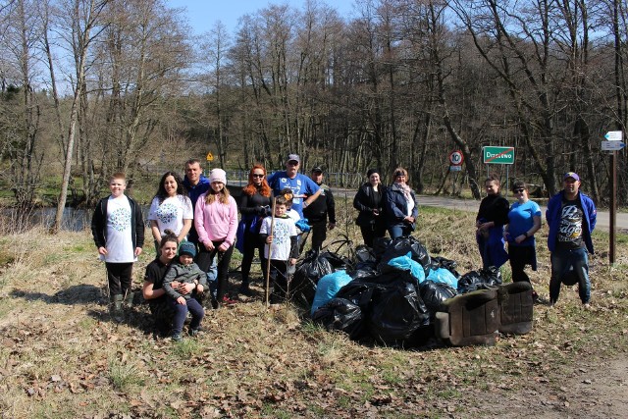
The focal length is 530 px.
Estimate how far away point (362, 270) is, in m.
6.531
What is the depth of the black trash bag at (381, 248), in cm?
686.7
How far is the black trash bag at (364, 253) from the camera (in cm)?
716.8
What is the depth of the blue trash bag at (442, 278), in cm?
622.7
